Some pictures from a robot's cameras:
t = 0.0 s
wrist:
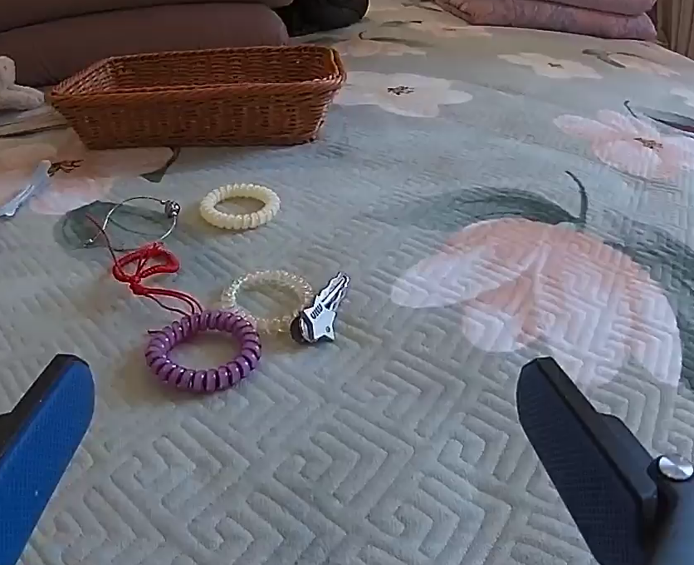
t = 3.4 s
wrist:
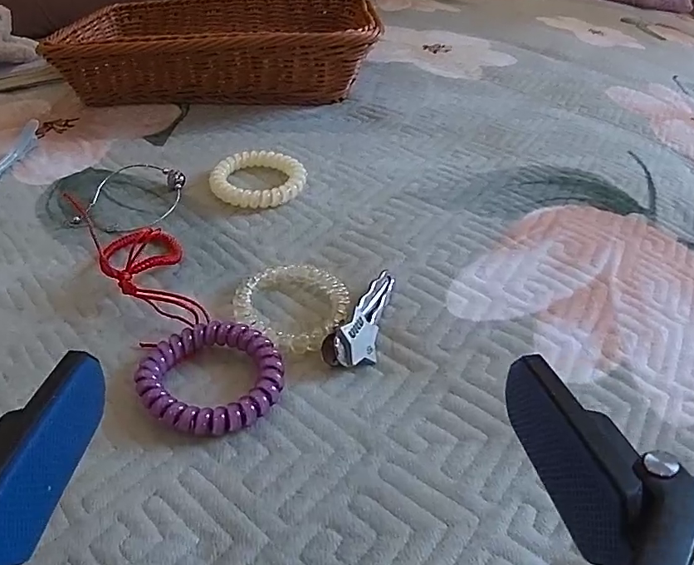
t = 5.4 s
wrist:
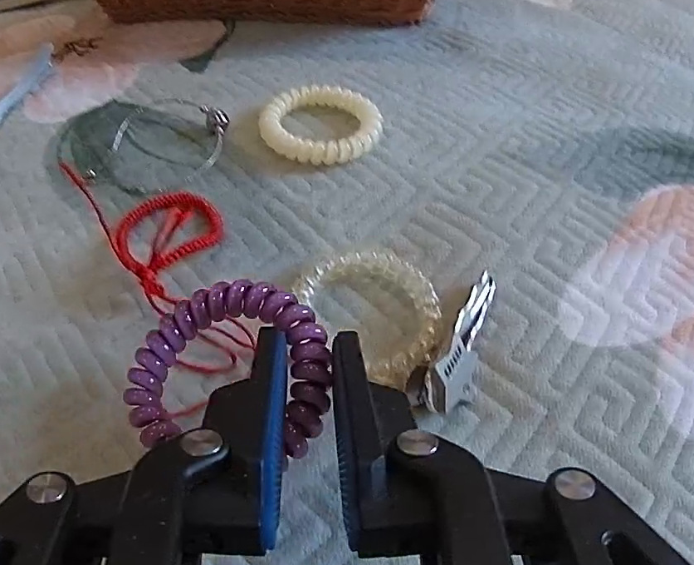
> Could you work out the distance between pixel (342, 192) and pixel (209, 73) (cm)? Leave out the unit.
12.5
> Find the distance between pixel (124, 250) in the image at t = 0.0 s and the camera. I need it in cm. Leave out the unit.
30.7
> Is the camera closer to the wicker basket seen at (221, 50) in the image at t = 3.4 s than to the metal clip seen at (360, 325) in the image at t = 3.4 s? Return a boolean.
False
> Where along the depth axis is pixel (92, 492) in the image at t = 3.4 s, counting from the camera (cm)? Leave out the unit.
14.6
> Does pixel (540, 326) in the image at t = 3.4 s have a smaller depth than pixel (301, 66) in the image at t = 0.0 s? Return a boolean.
True
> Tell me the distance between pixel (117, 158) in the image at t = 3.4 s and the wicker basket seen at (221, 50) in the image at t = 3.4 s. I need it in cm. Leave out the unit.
11.0
